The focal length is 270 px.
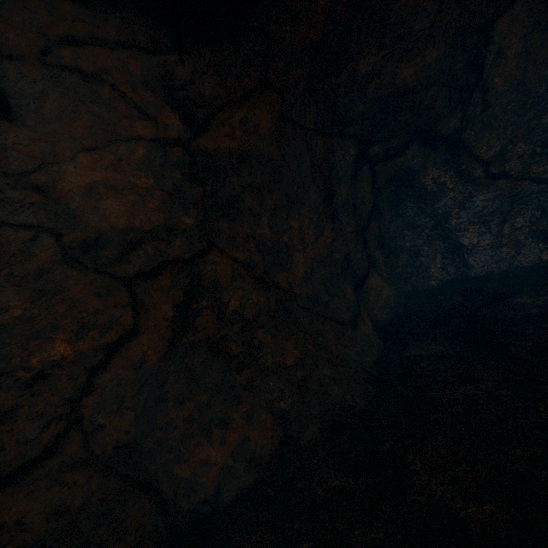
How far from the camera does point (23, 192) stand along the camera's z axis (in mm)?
2494

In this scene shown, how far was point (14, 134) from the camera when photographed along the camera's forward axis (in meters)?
2.46

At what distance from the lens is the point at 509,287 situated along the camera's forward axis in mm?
4984

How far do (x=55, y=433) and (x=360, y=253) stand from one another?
5572 mm

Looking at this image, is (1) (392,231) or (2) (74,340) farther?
(1) (392,231)

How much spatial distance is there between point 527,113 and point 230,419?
23.1 feet

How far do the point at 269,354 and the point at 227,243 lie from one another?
61.2 inches

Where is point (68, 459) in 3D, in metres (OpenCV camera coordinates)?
(-1.66, 1.49, 2.21)

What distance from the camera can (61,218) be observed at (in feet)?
8.86

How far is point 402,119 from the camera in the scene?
5.25m

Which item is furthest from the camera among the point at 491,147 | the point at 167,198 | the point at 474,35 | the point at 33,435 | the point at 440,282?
the point at 440,282

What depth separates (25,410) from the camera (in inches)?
83.8

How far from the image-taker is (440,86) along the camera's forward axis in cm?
480

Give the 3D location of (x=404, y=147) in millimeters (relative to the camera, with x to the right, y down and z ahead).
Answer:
(2805, -2713, 5887)

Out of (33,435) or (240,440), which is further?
(240,440)

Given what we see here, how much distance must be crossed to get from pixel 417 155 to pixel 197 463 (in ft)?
22.2

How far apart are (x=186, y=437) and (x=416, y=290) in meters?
6.33

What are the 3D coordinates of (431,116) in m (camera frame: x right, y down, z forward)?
(2.94, -2.94, 5.10)

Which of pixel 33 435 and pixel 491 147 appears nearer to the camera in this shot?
pixel 33 435

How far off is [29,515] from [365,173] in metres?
6.83

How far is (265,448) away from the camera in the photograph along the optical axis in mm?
2953

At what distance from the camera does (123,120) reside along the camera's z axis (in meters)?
3.05

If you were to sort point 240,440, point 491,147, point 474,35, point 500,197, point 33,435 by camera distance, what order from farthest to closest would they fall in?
point 500,197, point 491,147, point 474,35, point 240,440, point 33,435
